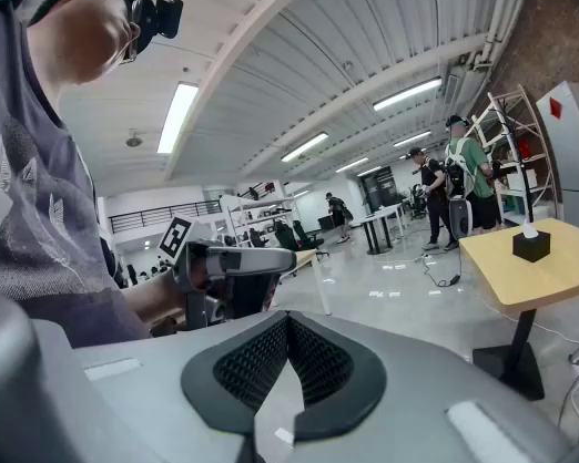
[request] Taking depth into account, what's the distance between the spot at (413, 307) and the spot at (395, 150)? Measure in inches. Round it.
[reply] About 197 in.
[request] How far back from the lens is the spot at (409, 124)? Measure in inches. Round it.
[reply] About 146 in.
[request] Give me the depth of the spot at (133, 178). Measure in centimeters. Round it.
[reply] About 253 cm.
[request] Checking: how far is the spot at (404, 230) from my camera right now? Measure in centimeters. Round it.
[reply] About 403 cm.
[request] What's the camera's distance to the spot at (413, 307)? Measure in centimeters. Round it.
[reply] About 134 cm.
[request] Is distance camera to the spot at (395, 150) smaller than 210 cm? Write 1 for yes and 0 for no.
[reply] 0
